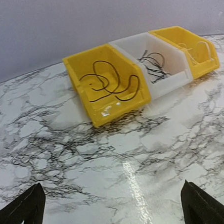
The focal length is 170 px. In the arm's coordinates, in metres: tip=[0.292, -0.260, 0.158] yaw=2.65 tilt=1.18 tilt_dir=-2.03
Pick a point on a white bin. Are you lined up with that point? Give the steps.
White bin: pixel (170, 85)
Where the gripper would land if lowered straight down: (121, 217)
Error right in the image ≈ 0.112 m
Error up in the image ≈ 0.231 m
Image right, in the arm's axes = (cos(yaw), sin(yaw)) = (cos(2.65), sin(2.65)) = (-0.882, 0.472)
Image up, in the arm's axes = (-sin(yaw), cos(yaw)) = (-0.472, -0.882)
Move = error right × image right + error up × image up = 0.112 × (-0.882, 0.472) + 0.231 × (-0.472, -0.882) = (-0.208, -0.151) m
Target = tip + move = (0.292, -0.260) + (-0.208, -0.151) = (0.084, -0.411) m
Length of the move = √((-0.208)² + (-0.151)²) = 0.257 m
Lined up (within 0.02 m)? 0.257 ≥ 0.02, so no
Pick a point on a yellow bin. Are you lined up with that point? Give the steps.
Yellow bin: pixel (120, 110)
Where the gripper would land if lowered straight down: (121, 217)
Error right in the image ≈ 0.005 m
Error up in the image ≈ 0.174 m
Image right, in the arm's axes = (cos(yaw), sin(yaw)) = (cos(2.65), sin(2.65)) = (-0.882, 0.472)
Image up, in the arm's axes = (-sin(yaw), cos(yaw)) = (-0.472, -0.882)
Move = error right × image right + error up × image up = 0.005 × (-0.882, 0.472) + 0.174 × (-0.472, -0.882) = (-0.087, -0.151) m
Target = tip + move = (0.292, -0.260) + (-0.087, -0.151) = (0.205, -0.411) m
Length of the move = √((-0.087)² + (-0.151)²) = 0.174 m
Lined up (within 0.02 m)? 0.174 ≥ 0.02, so no
